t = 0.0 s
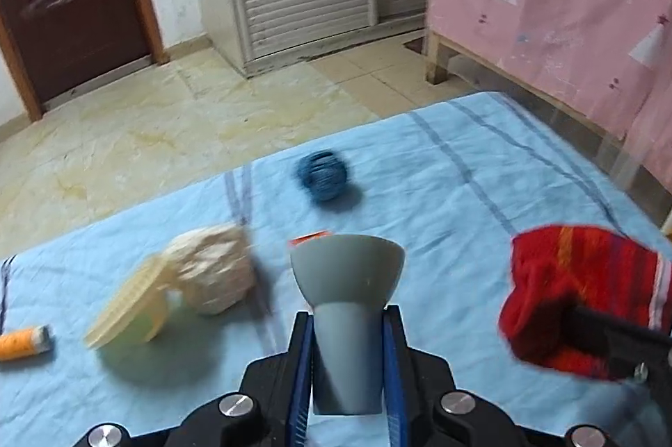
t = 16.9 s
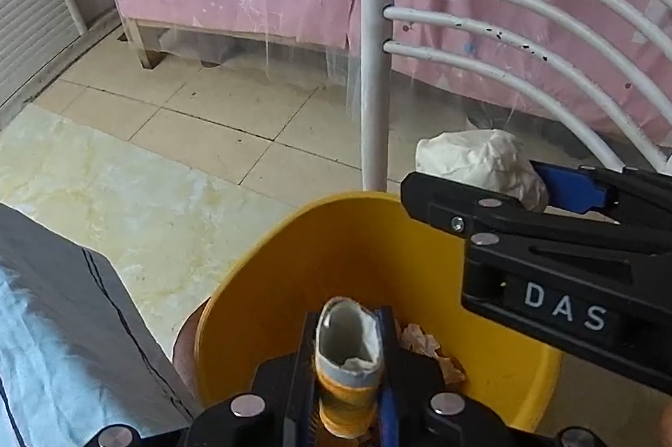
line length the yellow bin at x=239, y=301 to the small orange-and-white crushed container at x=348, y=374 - 22.7cm
